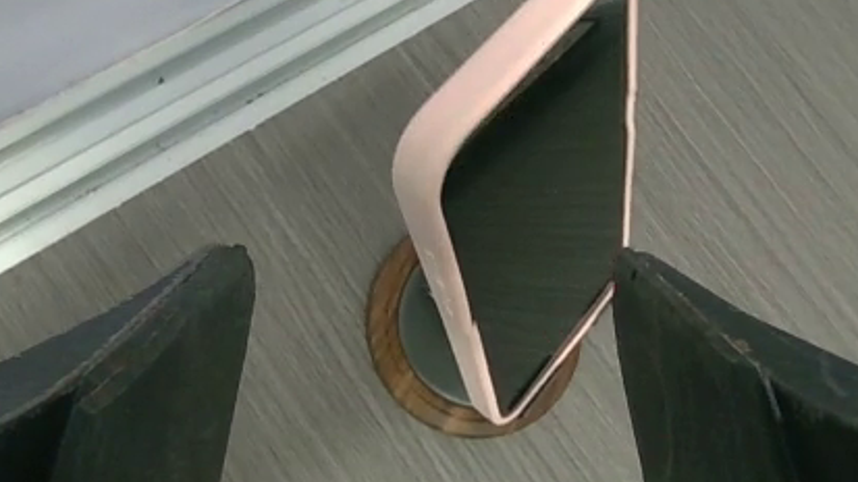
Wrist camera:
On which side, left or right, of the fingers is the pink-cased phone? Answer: right
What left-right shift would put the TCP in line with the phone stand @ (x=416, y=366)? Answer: 0.3 in to the left
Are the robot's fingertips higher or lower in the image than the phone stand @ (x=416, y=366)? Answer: higher
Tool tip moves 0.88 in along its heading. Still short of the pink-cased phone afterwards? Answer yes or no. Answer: yes
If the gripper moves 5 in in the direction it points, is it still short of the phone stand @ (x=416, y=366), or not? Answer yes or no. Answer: no
